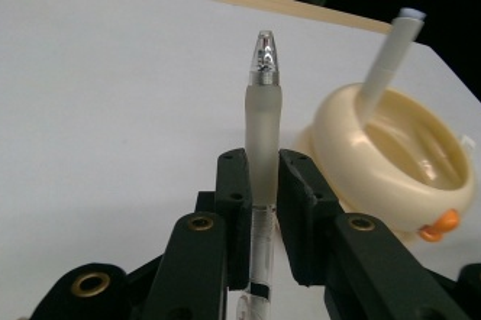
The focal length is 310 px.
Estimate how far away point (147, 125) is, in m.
0.245
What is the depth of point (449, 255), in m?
0.279
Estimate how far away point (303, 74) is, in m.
0.366
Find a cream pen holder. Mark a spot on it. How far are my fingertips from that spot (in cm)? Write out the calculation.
Where the fingertips would meet: at (269, 192), depth ≈ 11.2 cm
Cream pen holder: at (399, 155), depth ≈ 22.7 cm
Forward = object depth - fingertip depth = 22.7 - 11.2 = 11.5 cm
Right of the fingertips ≈ 10.6 cm
Down from the fingertips ≈ -2.0 cm
Total distance = √(forward² + right² + down²) = √(11.5² + 10.6² + (-2.0)²) = 15.8 cm
